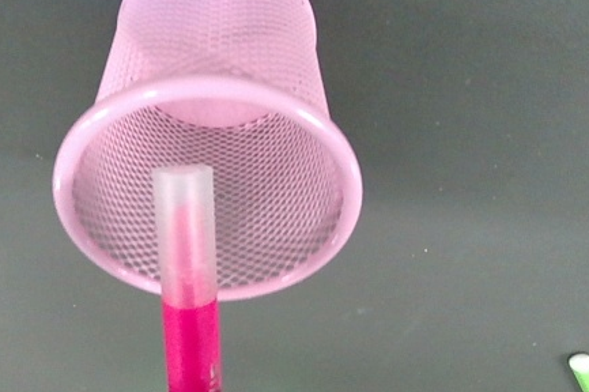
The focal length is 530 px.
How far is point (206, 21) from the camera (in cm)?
15.4
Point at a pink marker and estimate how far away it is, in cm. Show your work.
Pixel: (191, 324)
Edges: (166, 369), (220, 366)
Apparent span = √((220 - 166)² + (369 - 366)²) = 54 px
Physical span ≈ 1.5 cm
Depth = focal length × physical span / apparent span = 530 × 1.5 / 54 = 14.7 cm
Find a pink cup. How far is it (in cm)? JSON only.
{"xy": [212, 26], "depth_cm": 15.2}
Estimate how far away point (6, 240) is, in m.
0.315
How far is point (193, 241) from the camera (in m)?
0.132
